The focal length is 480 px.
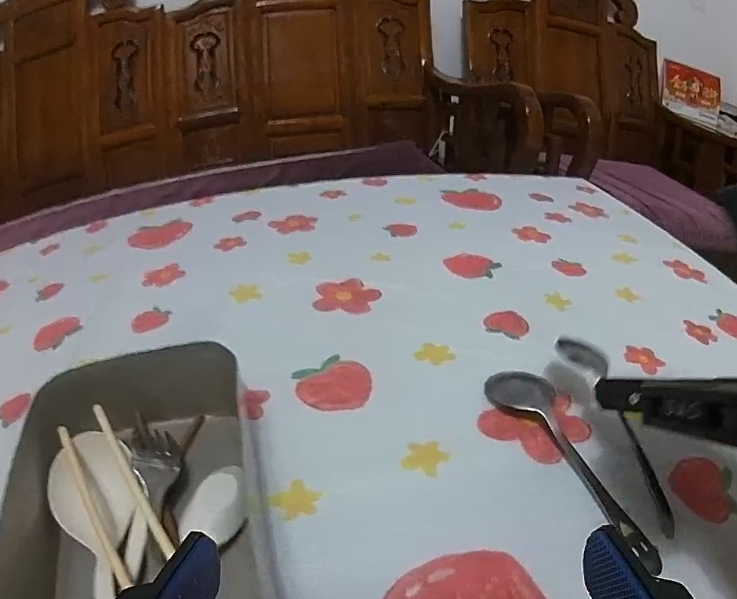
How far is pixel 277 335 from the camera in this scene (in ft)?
1.132

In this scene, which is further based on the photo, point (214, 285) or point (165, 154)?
point (165, 154)

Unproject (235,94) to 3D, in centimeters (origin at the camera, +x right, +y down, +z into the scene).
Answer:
(-34.4, -54.6, 114.7)

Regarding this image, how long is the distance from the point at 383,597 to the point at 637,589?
13.7cm

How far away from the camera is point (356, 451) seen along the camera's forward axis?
0.826ft

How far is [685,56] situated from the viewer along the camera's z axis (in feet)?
4.288

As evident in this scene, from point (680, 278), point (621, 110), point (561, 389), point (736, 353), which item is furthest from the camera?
point (621, 110)

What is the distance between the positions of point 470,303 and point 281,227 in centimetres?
23.7

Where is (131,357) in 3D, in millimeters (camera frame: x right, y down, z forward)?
(-132, 26, 244)

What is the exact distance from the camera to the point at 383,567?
0.627 feet

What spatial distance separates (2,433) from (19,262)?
353 millimetres

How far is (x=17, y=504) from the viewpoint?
0.545 feet

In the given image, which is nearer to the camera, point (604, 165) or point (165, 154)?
point (165, 154)

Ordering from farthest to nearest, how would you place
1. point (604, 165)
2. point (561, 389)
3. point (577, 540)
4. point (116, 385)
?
point (604, 165) > point (561, 389) > point (116, 385) > point (577, 540)

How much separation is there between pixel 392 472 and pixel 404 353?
10.3cm

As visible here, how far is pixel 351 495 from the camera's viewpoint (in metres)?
0.227

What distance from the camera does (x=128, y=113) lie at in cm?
109.8

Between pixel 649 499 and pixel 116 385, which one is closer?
pixel 649 499

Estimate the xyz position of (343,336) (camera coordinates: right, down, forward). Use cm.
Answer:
(-1.8, 2.6, 34.3)

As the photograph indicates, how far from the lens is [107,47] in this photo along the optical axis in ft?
3.375

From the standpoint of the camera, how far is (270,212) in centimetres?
55.9

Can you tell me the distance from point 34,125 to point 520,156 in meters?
1.220

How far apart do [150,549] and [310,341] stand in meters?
0.184
